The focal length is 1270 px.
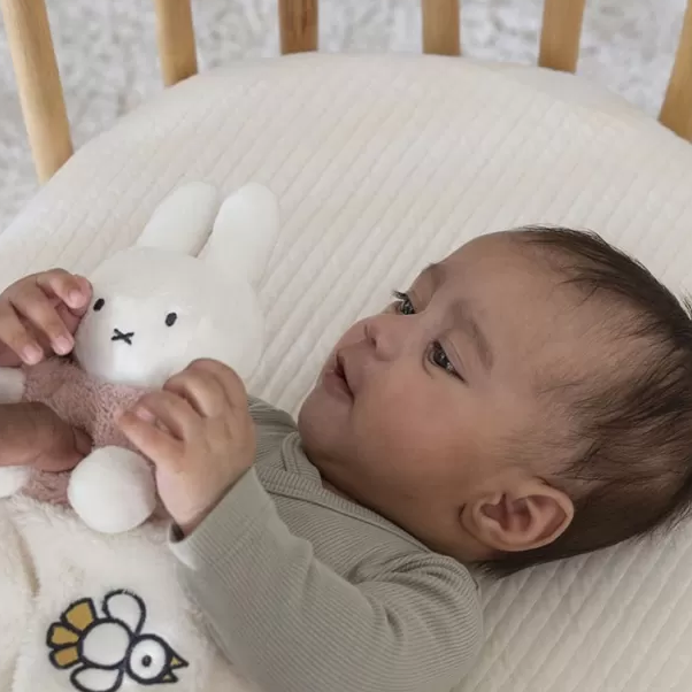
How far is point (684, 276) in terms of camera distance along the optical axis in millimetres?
990

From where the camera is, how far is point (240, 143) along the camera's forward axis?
3.52 ft

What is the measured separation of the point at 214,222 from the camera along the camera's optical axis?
2.54 ft

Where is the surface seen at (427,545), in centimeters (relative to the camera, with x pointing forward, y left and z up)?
(83, -5, -13)

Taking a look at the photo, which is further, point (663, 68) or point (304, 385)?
point (663, 68)

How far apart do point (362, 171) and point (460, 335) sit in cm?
29

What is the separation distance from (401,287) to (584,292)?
0.71ft

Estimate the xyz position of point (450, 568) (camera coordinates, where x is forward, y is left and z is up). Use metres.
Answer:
(0.78, -0.06, -0.14)

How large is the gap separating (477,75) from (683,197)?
0.21 meters

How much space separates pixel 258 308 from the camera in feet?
2.45

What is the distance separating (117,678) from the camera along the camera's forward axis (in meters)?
0.66

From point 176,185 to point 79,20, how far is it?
0.78 meters

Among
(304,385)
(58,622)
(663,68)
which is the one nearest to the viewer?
(58,622)

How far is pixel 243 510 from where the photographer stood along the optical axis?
680 millimetres

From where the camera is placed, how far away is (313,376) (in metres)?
0.95

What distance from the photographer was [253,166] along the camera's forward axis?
3.48 feet

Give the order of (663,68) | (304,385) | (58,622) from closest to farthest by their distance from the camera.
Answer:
(58,622), (304,385), (663,68)

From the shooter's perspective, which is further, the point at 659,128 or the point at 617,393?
the point at 659,128

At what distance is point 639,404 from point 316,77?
18.3 inches

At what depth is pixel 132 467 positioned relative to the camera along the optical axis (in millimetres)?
672

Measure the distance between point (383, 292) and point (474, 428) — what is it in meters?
0.23

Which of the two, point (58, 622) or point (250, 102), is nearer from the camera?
point (58, 622)

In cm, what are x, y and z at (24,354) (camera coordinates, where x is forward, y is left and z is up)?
(70, 18, 0)
